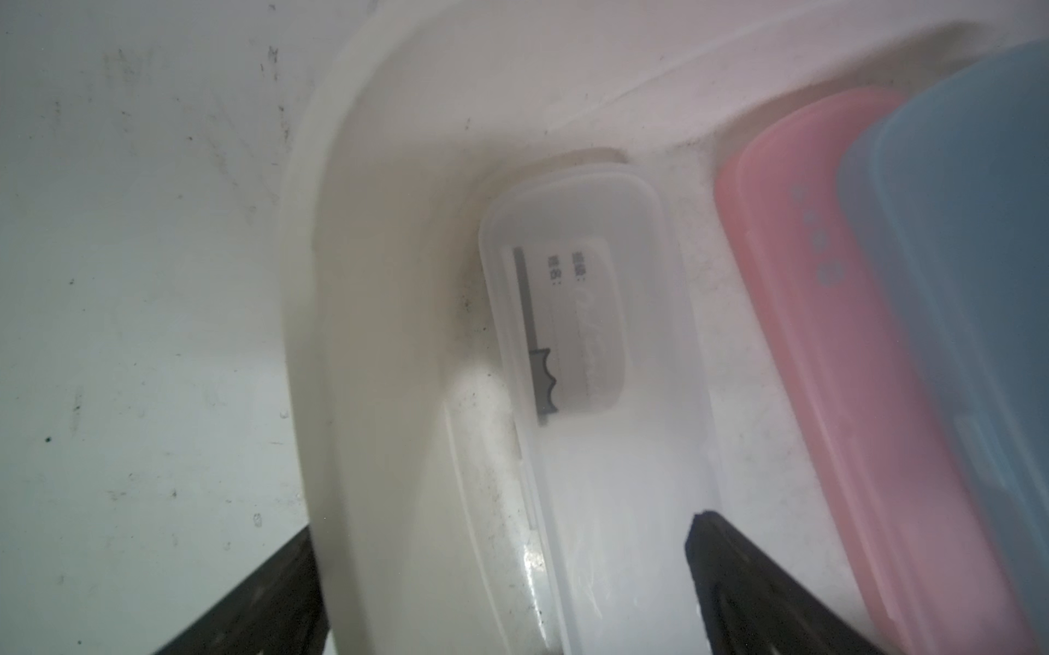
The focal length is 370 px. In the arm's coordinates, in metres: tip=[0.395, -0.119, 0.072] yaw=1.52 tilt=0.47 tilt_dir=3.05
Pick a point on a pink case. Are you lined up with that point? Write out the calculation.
Pink case: at (934, 588)
Spot straight below the gripper: (517, 450)
Offset right in the image ~ 0.164 m
Offset up in the image ~ -0.048 m
Image right, in the arm's axes = (cos(yaw), sin(yaw)) = (cos(1.52), sin(1.52)) = (0.051, 0.999)
Image up, in the arm's axes = (-sin(yaw), cos(yaw)) = (-0.999, 0.051)
Move = offset right * image right + offset up * image up = 0.164 * (0.051, 0.999) + (-0.048) * (-0.999, 0.051) = (0.056, 0.161) m
Target = tip + move = (0.395, -0.119) + (0.056, 0.161) = (0.451, 0.042) m
Distance to move = sqrt(0.056**2 + 0.161**2) = 0.170 m
Lined up (within 0.02 m)? 0.170 >= 0.02, so no
